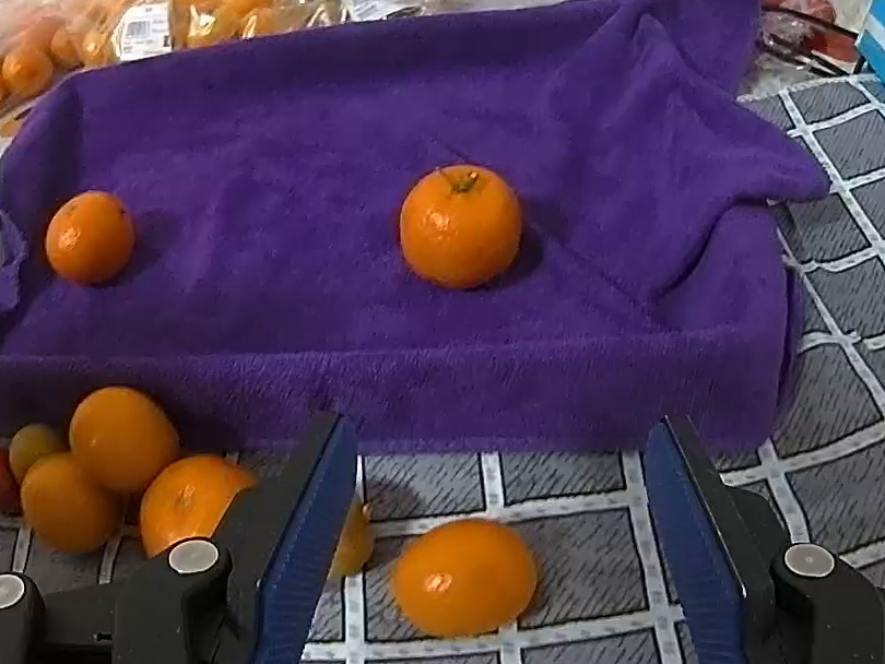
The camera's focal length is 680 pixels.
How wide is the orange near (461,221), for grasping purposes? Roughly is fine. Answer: The orange near (461,221) is approximately 0.04 meters in width.
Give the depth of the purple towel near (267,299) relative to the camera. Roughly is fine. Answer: The distance between the lens and the purple towel near (267,299) is 0.24 meters.
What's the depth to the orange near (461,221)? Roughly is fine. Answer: The z-distance from the camera to the orange near (461,221) is 0.22 meters.
